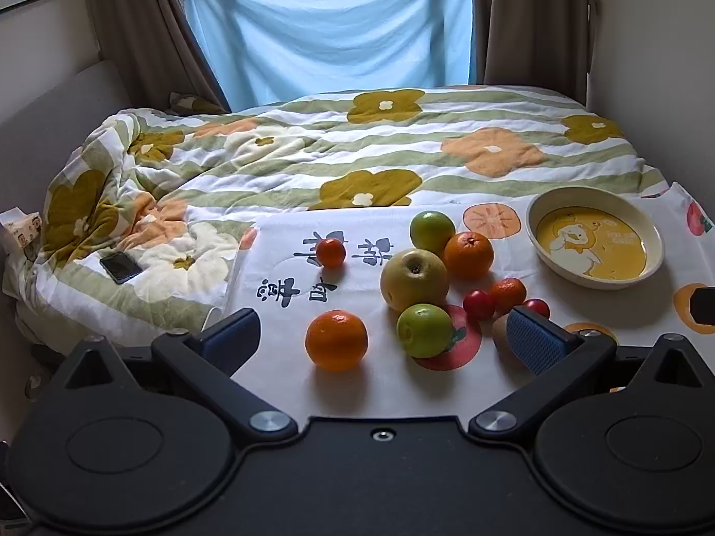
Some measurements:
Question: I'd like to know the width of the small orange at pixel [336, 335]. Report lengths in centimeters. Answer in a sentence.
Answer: The small orange at pixel [336, 335] has a width of 6.0 centimeters.

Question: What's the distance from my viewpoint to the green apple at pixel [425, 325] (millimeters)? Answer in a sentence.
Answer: Relative to the camera, the green apple at pixel [425, 325] sits at a depth of 353 millimeters.

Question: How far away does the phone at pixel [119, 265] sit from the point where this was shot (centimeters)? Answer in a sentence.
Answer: Along the camera's viewing axis, the phone at pixel [119, 265] is 79.2 centimeters out.

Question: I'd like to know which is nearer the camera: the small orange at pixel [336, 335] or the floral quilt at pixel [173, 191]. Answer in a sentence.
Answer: Of the floral quilt at pixel [173, 191] and the small orange at pixel [336, 335], the one nearer the lens is the small orange.

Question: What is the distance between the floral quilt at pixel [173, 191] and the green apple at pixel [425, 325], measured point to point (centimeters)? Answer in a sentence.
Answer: The floral quilt at pixel [173, 191] and the green apple at pixel [425, 325] sit about 99.6 centimeters from each other.

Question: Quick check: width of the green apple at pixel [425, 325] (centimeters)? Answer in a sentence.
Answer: Side to side, the width of the green apple at pixel [425, 325] is about 5.3 centimeters.

